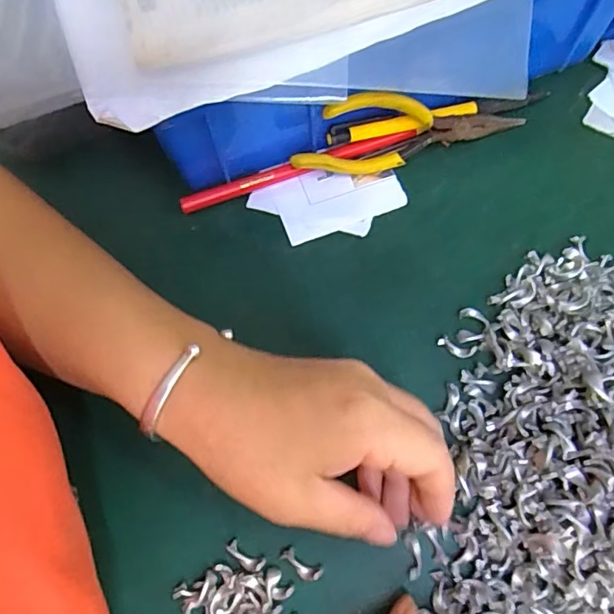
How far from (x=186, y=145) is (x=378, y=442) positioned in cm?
19.8

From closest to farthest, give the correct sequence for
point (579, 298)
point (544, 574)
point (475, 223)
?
point (544, 574), point (579, 298), point (475, 223)

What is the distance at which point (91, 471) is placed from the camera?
0.28 m

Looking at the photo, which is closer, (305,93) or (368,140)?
(305,93)

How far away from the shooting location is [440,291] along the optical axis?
299 millimetres

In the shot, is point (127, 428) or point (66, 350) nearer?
point (66, 350)

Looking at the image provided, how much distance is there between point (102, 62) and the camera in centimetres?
24.2

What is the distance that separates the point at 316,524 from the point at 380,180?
20.0cm

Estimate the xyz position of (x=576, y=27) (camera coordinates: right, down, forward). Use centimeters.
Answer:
(15.2, -15.8, 30.4)

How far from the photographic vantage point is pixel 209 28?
0.810ft

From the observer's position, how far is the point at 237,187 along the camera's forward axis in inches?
12.68

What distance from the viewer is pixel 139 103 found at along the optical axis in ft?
0.77

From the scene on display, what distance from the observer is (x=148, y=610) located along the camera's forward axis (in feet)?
0.84

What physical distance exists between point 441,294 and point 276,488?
0.15 m

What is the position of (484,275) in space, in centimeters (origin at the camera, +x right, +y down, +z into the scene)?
(9.9, -1.7, 29.9)

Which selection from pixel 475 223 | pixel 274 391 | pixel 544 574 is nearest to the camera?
pixel 274 391

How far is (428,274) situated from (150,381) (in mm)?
166

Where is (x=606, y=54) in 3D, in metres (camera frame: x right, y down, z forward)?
(0.191, -0.161, 0.343)

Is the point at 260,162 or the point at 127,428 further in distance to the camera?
the point at 260,162

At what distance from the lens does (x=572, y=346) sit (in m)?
0.26

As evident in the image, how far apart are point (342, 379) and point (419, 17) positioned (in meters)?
0.17

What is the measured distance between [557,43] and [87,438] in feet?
1.12

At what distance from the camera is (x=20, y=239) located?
238 mm
